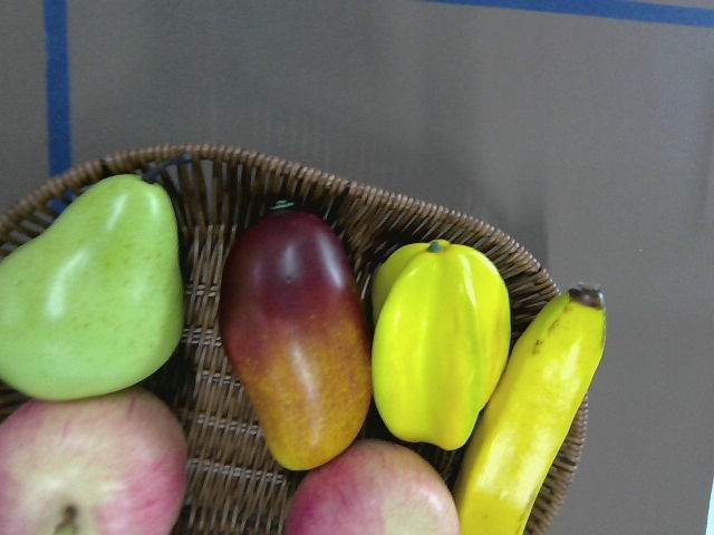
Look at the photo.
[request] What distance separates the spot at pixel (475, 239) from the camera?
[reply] approximately 24 centimeters
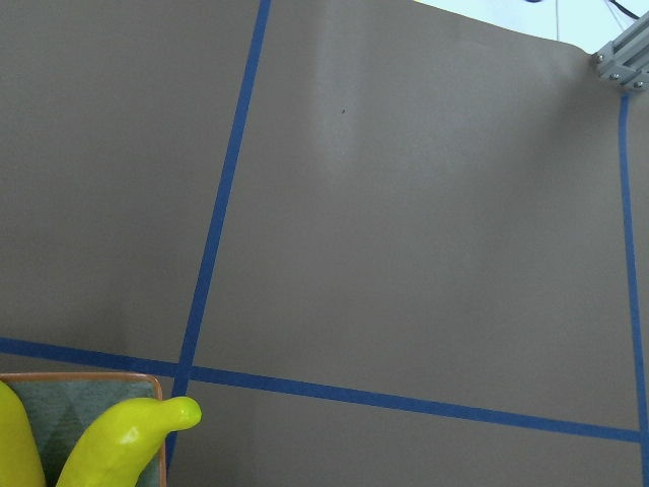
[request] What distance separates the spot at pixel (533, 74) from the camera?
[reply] approximately 50 centimeters
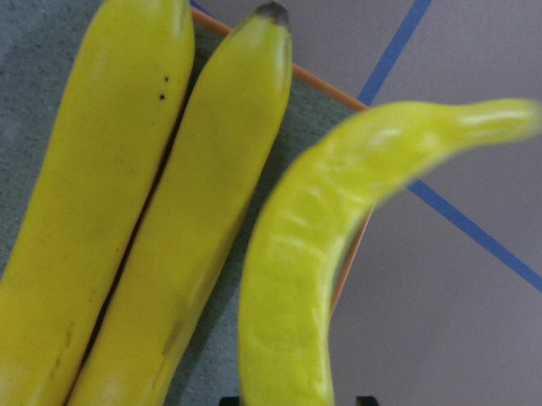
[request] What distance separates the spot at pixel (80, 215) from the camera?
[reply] approximately 13 centimeters
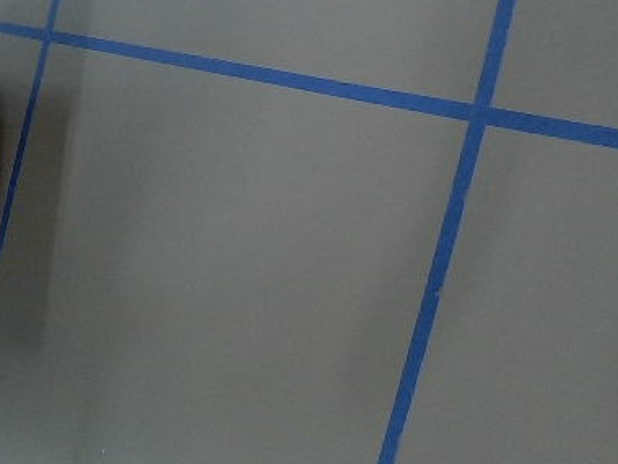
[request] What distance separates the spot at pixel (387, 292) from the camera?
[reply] approximately 45 centimeters
